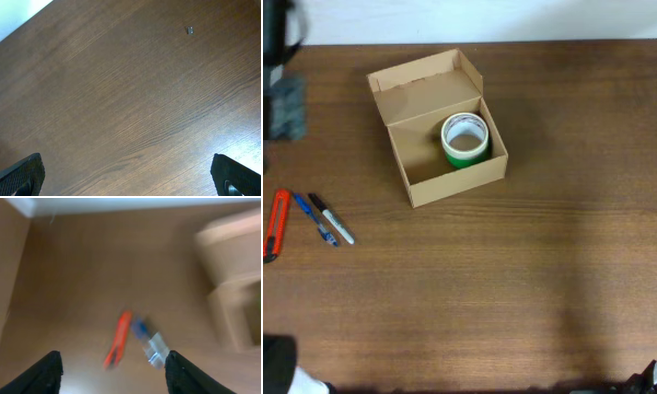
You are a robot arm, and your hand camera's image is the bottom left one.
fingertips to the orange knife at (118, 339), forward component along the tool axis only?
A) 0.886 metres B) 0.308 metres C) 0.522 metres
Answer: B
